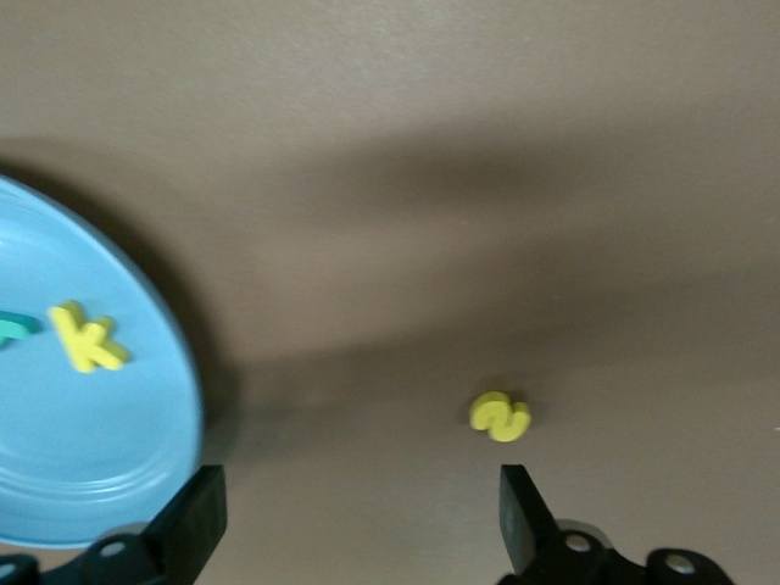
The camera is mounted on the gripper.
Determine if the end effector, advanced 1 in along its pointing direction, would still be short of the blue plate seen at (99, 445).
Yes

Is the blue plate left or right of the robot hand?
Left

